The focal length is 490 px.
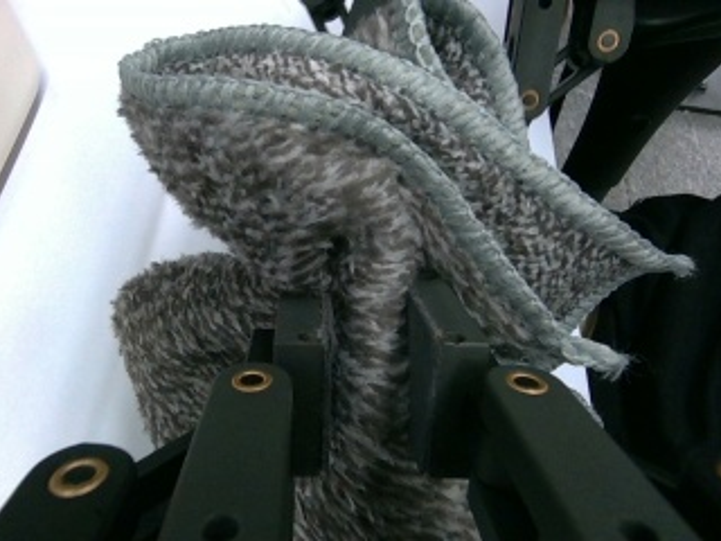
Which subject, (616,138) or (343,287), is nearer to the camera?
(343,287)

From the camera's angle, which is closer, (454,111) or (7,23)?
(454,111)

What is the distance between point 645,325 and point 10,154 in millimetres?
394

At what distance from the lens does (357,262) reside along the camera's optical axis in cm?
9.3

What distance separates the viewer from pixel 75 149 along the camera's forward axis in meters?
0.254

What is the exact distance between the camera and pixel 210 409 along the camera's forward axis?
0.207 feet

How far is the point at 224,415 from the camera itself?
0.062 m

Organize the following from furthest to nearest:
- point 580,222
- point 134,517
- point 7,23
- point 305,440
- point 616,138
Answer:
1. point 616,138
2. point 7,23
3. point 580,222
4. point 305,440
5. point 134,517

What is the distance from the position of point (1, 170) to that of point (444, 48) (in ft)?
0.795

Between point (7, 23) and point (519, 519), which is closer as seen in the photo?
point (519, 519)

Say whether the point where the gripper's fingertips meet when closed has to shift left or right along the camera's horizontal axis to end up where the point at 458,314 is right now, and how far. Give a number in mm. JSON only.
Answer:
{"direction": "right", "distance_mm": 17}

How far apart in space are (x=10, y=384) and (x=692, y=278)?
0.400 meters

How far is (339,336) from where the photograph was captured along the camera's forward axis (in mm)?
96

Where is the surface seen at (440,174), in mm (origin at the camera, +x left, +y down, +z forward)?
(-14, -18, 92)

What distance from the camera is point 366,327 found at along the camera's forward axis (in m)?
0.093

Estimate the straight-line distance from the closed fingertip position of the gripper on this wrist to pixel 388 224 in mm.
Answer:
29

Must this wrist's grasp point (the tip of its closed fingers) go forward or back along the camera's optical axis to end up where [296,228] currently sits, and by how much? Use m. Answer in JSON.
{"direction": "back", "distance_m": 0.023}

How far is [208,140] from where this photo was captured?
0.086 metres

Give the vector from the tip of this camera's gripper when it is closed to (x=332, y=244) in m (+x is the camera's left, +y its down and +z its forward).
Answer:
(0.005, -0.013, -0.020)

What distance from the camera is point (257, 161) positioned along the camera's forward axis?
0.281ft

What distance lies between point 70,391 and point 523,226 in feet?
0.661

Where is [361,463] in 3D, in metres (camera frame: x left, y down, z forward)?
(0.000, 0.037, 0.094)

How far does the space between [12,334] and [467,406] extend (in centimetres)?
22.2

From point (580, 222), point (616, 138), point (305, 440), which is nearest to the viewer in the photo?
point (305, 440)

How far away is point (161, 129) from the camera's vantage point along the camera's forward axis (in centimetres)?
8.9

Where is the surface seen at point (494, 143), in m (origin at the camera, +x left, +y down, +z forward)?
(-0.026, -0.025, 0.098)

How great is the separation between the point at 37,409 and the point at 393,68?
208mm
